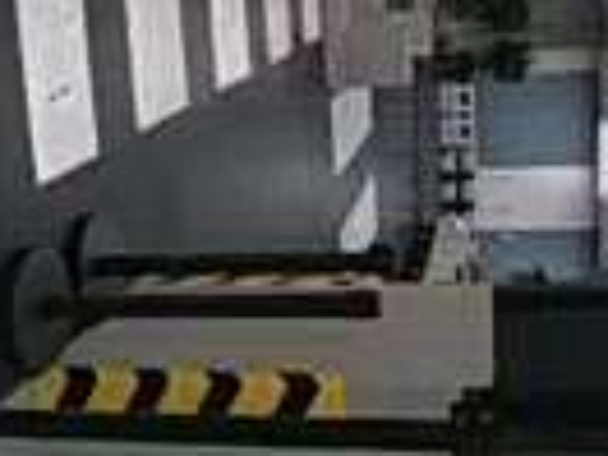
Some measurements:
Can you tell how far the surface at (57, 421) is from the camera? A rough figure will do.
168 centimeters.
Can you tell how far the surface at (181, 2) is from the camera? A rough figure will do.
370 centimeters.
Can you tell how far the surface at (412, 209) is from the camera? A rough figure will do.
1180 centimeters.
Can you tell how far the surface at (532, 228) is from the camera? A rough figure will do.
1424 centimeters.
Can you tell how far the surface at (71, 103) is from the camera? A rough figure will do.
278 centimeters.
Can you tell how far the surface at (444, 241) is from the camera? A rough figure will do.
1285 centimeters.
